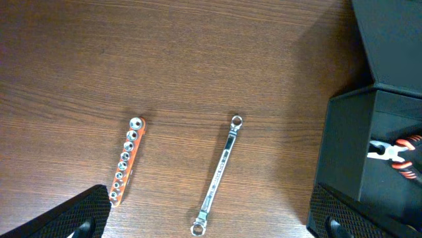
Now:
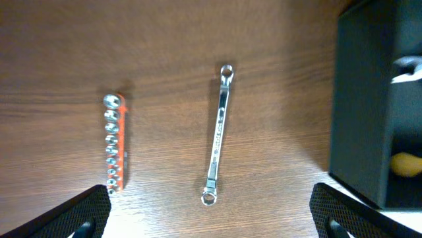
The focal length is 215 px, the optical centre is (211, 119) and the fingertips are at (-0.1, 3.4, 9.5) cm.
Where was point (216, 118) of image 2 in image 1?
[220, 157]
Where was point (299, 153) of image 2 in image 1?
[284, 203]
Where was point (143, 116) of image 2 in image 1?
[156, 141]
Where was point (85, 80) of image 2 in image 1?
[116, 100]
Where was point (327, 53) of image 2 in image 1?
[318, 123]
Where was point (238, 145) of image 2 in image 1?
[233, 185]
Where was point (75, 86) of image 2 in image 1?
[105, 103]
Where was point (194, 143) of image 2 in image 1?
[195, 175]
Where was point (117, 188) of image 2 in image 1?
[115, 202]
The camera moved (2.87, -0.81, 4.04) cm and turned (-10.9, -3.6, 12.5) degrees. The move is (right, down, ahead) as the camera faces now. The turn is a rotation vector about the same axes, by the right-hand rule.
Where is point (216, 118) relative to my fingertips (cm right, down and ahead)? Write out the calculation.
In image 1: (220, 157)
Lens distortion: small
Corrected for the turn = (220, 157) rotated by (10.9, 3.6, -12.5) degrees = (237, 112)
Shift in x = 237 − 216 = 21 px
Pixels from centre = 237 − 211 = 26 px
Depth = (focal length × move right − pixels from centre × move ahead) ÷ shift = (215 × 2.87 − 26 × 4.04) ÷ 21 = (617.05 − 105.04) ÷ 21 = 512.01 ÷ 21 = 24.4 cm
Right of the camera = (x − centre x) × depth ÷ focal length = (216 − 211) × 24.4 ÷ 215 = 0.6 cm
Down from the camera = (y − centre y) × depth ÷ focal length = (118 − 119) × 24.4 ÷ 215 = -0.1 cm
Offset = (right, down, depth) − fingertips = (0.6, -0.1, 24.4) − (-0.1, 3.4, 9.5) = (0.7, -3.5, 14.9) cm
Between the fingers? no
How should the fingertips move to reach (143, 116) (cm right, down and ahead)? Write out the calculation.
In image 1: (156, 141)
Lens distortion: small
Corrected for the turn = (156, 141) rotated by (10.9, 3.6, -12.5) degrees = (172, 110)
Shift in x = 172 − 143 = 29 px
Pixels from centre = 172 − 211 = -39 px
Depth = (focal length × move right − pixels from centre × move ahead) ÷ shift = (215 × 2.87 − (-39) × 4.04) ÷ 29 = (617.05 − (-157.56)) ÷ 29 = 774.61 ÷ 29 = 26.7 cm
Right of the camera = (x − centre x) × depth ÷ focal length = (143 − 211) × 26.7 ÷ 215 = -8.4 cm
Down from the camera = (y − centre y) × depth ÷ focal length = (116 − 119) × 26.7 ÷ 215 = -0.4 cm
Offset = (right, down, depth) − fingertips = (-8.4, -0.4, 26.7) − (-0.1, 3.4, 9.5) = (-8.3, -3.8, 17.2) cm
Between the fingers? no
